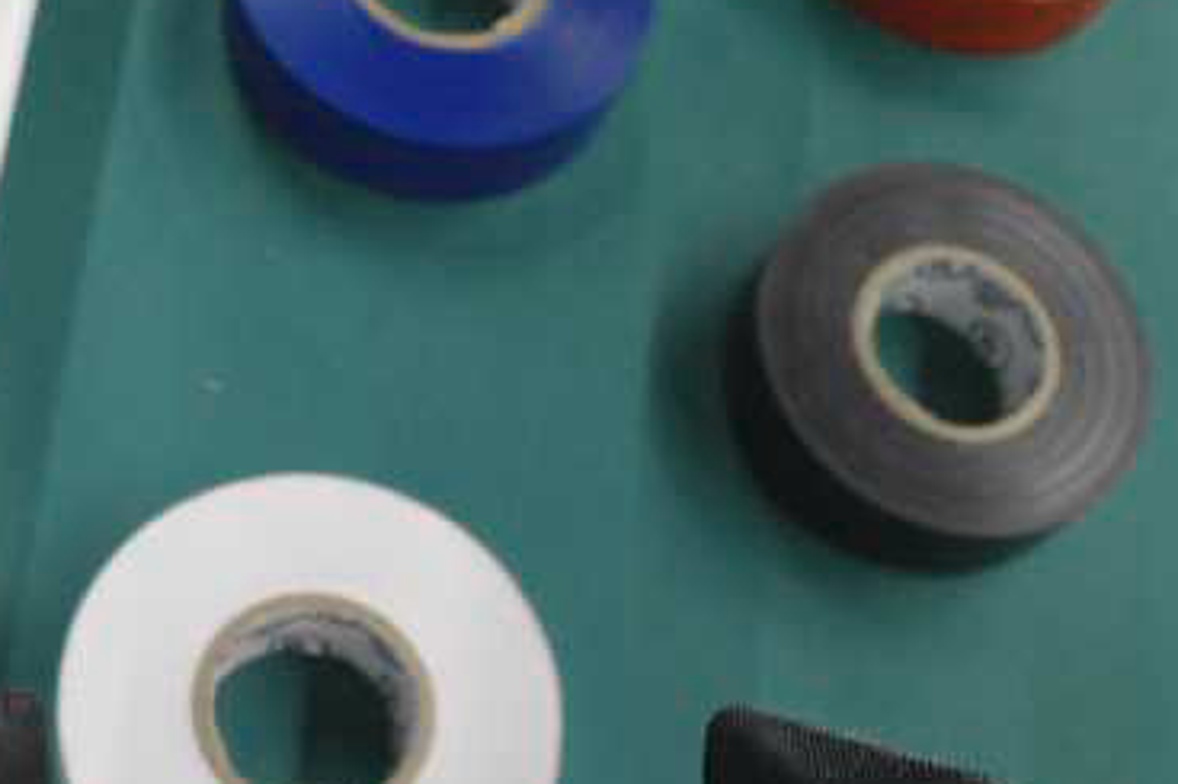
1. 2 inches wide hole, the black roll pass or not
No
